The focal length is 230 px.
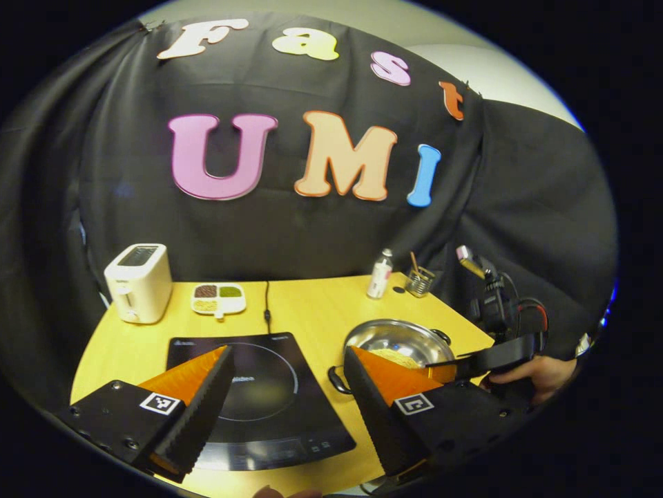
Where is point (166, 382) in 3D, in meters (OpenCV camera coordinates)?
(-0.079, 0.079, 0.068)

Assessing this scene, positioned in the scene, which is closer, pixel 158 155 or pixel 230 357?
pixel 230 357

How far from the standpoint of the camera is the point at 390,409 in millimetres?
70

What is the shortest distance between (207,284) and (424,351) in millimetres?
649

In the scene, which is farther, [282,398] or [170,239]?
[170,239]

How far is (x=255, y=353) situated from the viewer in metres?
0.363

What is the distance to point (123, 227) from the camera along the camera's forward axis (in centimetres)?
44.4

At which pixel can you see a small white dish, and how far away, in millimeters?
(219, 299), 549 millimeters

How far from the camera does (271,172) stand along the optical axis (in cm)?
57.6

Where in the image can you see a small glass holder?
[420,280]

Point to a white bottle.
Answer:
(380, 274)

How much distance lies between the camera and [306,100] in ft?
1.683

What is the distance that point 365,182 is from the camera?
2.322 feet

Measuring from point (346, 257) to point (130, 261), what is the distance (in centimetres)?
71.5

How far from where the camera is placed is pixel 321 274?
82.4 cm

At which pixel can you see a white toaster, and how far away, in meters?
[137, 281], 0.336 meters

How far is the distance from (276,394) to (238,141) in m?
0.667

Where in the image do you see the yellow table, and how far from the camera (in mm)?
[303, 311], 602 mm

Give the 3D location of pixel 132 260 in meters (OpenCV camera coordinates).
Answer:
(-0.502, 0.032, 0.396)

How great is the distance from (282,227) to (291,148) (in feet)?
0.910

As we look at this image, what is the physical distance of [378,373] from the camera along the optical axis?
4.27 inches
